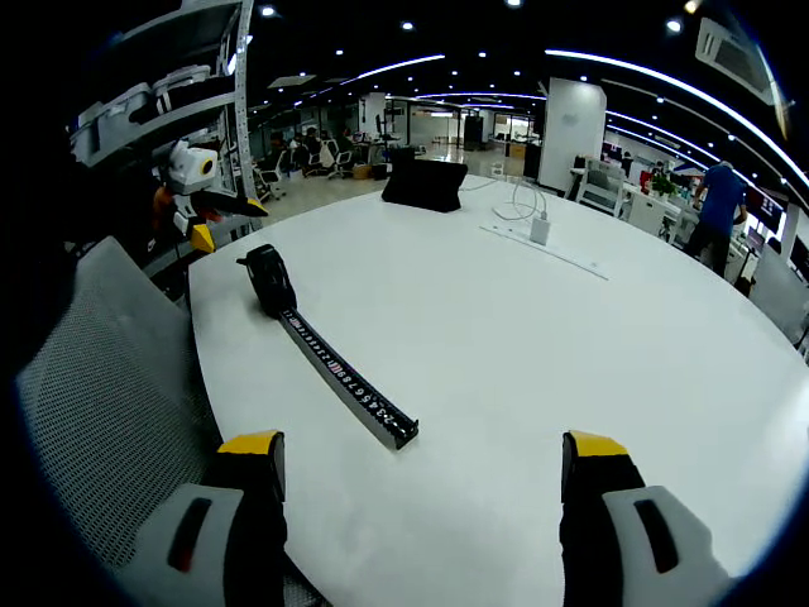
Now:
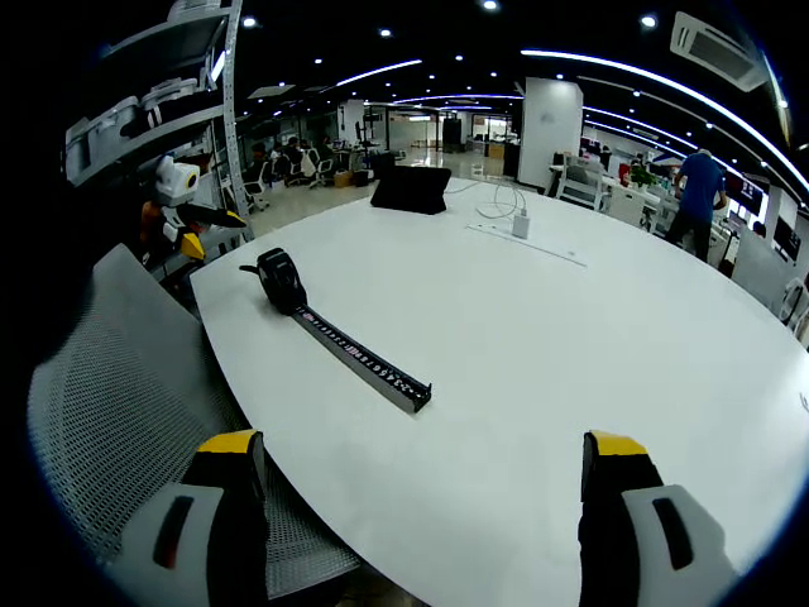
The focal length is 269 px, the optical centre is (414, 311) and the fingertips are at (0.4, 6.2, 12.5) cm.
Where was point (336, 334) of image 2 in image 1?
[321, 346]
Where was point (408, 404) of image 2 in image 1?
[390, 439]
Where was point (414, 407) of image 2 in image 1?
[396, 444]
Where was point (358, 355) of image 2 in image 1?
[341, 375]
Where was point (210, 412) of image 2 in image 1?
[190, 419]
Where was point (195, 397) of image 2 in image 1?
[178, 402]
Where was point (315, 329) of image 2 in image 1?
[300, 338]
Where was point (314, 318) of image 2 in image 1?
[300, 324]
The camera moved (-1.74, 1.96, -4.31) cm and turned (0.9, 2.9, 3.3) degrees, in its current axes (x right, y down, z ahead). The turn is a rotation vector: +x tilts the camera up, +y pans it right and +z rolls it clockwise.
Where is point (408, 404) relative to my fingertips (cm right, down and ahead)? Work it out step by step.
In image 1: (390, 439)
Lens distortion: too large to triangulate
Estimated depth ≈ 24.0 cm
Right of the camera ≈ -0.6 cm
Down from the camera ≈ 8.6 cm
Offset = (right, down, depth) - fingertips = (-0.6, 8.6, 24.0) - (0.4, 6.2, 12.5) = (-1.0, 2.4, 11.5) cm
Between the fingers? no
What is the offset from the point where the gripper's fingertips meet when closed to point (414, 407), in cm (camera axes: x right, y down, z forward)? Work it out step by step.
In image 1: (396, 444)
Lens distortion: too large to triangulate
Estimated depth ≈ 23.7 cm
Right of the camera ≈ 0.0 cm
Down from the camera ≈ 8.8 cm
Offset = (right, down, depth) - fingertips = (0.0, 8.8, 23.7) - (0.4, 6.2, 12.5) = (-0.4, 2.6, 11.2) cm
Between the fingers? no
